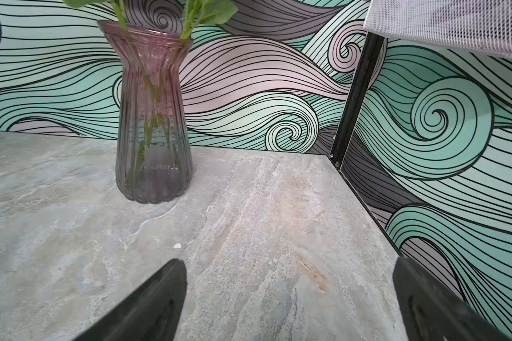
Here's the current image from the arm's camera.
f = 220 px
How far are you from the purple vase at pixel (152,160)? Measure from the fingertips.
~27.7 centimetres.
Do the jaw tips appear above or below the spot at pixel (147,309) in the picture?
Above.
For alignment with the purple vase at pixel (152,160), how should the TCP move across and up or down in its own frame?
18.8 centimetres left, 6.1 centimetres down.
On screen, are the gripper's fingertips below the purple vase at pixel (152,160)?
Yes.
